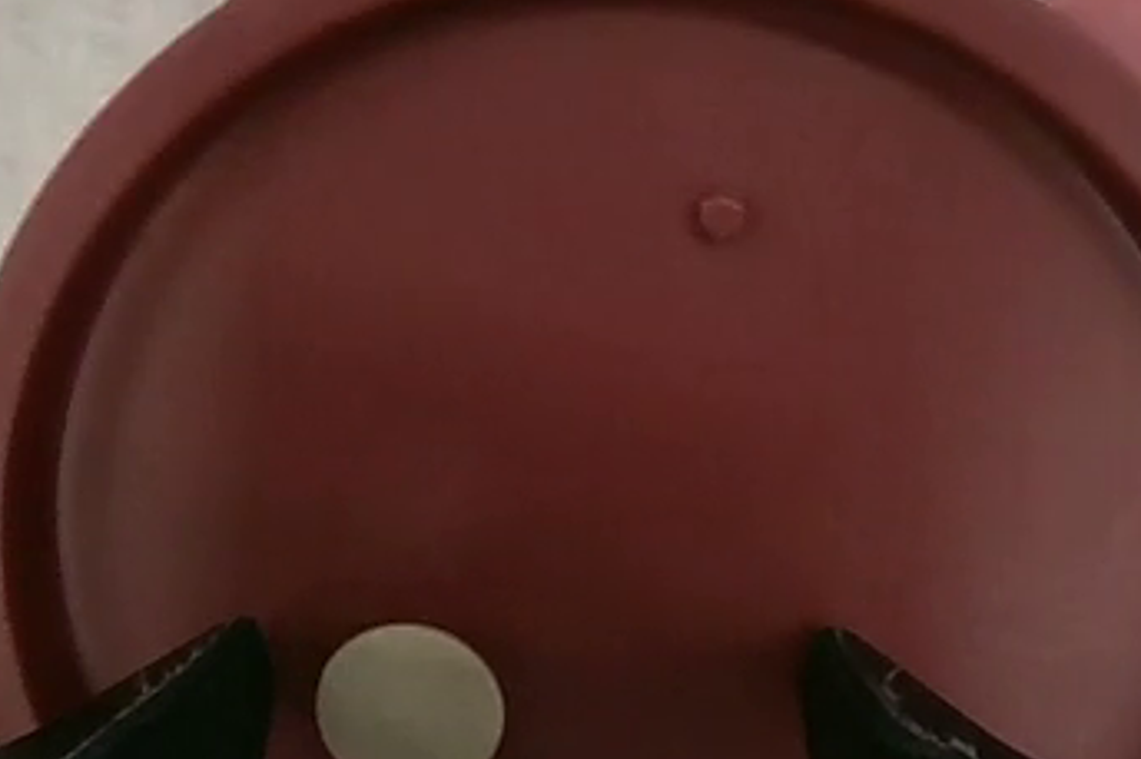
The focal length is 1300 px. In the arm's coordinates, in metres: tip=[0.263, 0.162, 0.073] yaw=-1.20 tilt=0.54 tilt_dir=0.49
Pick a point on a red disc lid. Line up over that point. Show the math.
Red disc lid: pixel (628, 283)
Spot straight below the gripper: (533, 661)
Offset right in the picture ≈ 0.011 m
Offset up in the picture ≈ 0.044 m
Picture right, in the arm's axes = (cos(yaw), sin(yaw)) = (cos(-1.20), sin(-1.20)) = (0.362, -0.932)
Picture up, in the arm's axes = (-sin(yaw), cos(yaw)) = (0.932, 0.362)
Move = offset right × picture right + offset up × picture up = 0.011 × (0.362, -0.932) + 0.044 × (0.932, 0.362) = (0.045, 0.006) m
Target = tip + move = (0.263, 0.162) + (0.045, 0.006) = (0.308, 0.168) m
Length of the move = √(0.045² + 0.006²) = 0.045 m
Lined up already (within 0.02 m)? 0.045 ≥ 0.02, so no
